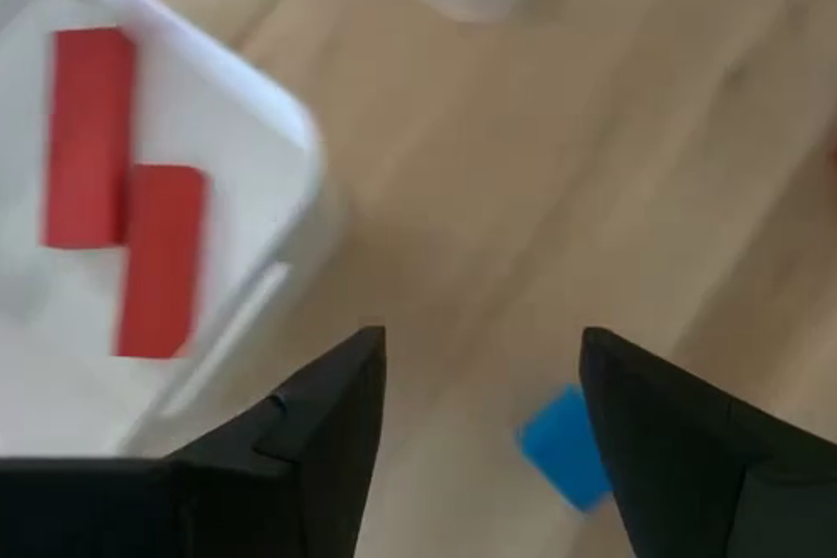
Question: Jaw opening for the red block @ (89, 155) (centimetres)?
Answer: 3.1 cm

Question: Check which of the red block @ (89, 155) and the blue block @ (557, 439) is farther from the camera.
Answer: the red block

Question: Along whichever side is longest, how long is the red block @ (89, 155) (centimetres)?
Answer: 9.2 cm

